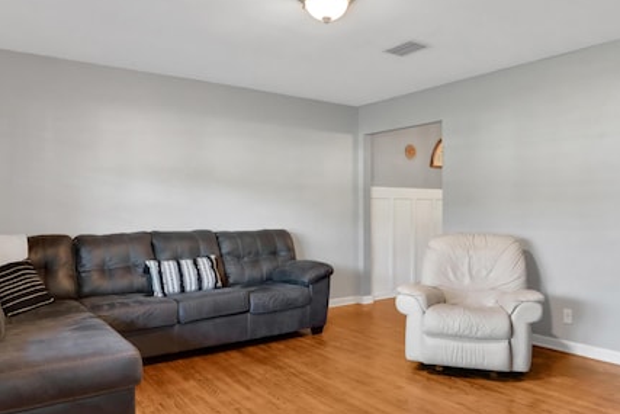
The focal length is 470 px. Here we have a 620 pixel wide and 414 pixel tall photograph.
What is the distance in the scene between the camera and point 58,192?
13.3 feet

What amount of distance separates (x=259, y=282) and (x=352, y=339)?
3.36ft

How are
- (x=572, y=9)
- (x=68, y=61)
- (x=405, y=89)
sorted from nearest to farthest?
(x=572, y=9) < (x=68, y=61) < (x=405, y=89)

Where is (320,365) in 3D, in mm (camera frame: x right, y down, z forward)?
(85, 1170, 3460)

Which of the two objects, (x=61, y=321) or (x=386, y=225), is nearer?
(x=61, y=321)

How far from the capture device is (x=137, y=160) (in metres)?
4.37

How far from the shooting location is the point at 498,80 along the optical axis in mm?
4081

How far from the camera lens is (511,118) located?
3.98 metres

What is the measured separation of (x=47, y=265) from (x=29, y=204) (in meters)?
0.57

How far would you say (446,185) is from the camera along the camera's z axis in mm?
4571

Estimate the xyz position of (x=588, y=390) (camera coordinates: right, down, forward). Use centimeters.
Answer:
(177, 116, 282)

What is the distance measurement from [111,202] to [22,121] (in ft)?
2.98

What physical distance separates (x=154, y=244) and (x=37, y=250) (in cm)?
86

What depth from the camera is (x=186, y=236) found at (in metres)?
4.36

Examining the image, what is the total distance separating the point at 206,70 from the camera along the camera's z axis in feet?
14.2

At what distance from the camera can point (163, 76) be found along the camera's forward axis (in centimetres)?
450

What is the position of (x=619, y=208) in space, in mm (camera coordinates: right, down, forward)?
(2272, 11, 3257)

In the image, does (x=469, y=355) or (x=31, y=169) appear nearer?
(x=469, y=355)

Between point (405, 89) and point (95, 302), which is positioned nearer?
point (95, 302)

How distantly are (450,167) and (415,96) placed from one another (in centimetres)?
93

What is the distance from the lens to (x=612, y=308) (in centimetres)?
329

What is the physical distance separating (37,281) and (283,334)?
2.00 meters

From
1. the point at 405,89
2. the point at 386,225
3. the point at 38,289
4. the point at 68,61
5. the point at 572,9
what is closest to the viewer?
the point at 572,9
